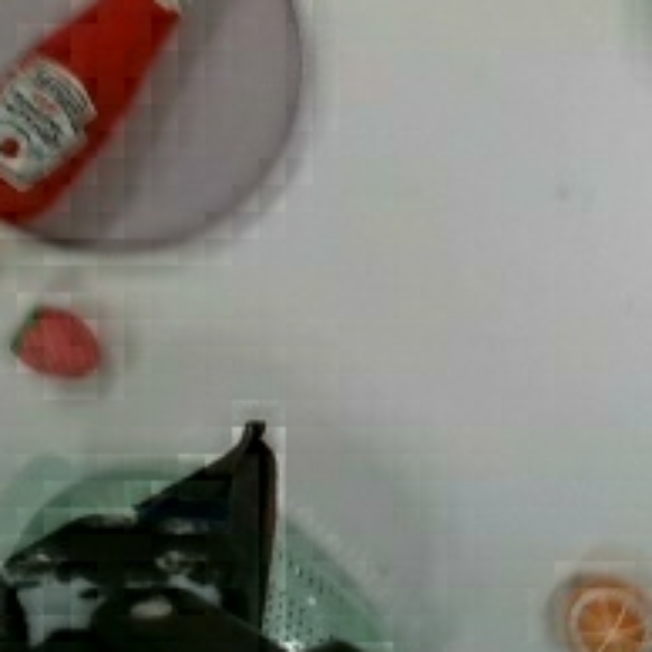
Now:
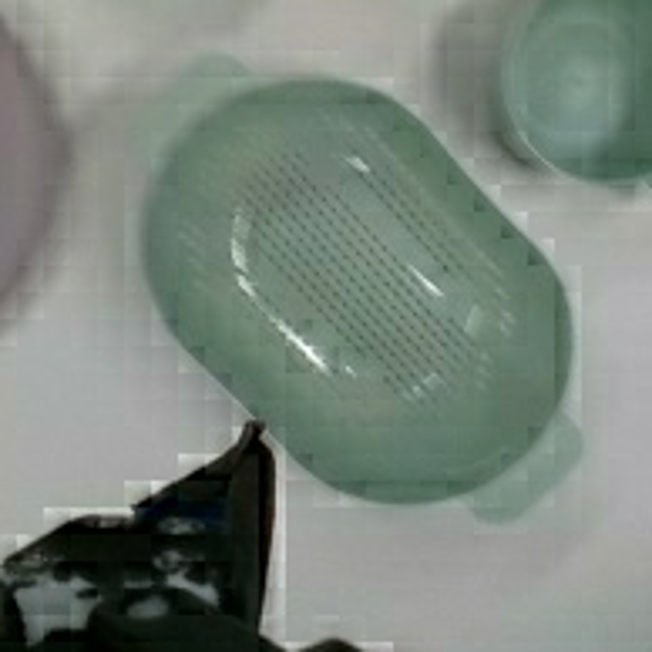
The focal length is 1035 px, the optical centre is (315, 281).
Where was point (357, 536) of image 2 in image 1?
hidden
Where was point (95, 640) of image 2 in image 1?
on the gripper
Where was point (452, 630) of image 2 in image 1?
out of view
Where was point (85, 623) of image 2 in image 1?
on the gripper
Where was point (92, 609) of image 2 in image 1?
on the gripper
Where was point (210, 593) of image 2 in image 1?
on the gripper
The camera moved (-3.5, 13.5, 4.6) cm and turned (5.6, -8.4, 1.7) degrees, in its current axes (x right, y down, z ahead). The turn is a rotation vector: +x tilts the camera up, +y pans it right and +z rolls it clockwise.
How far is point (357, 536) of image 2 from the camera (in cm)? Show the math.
In image 1: hidden, so can't triangulate
Estimated depth ≈ 60.2 cm
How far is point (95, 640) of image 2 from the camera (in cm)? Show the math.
In image 1: it moves with the camera, so can't triangulate
Estimated depth ≈ 10.3 cm
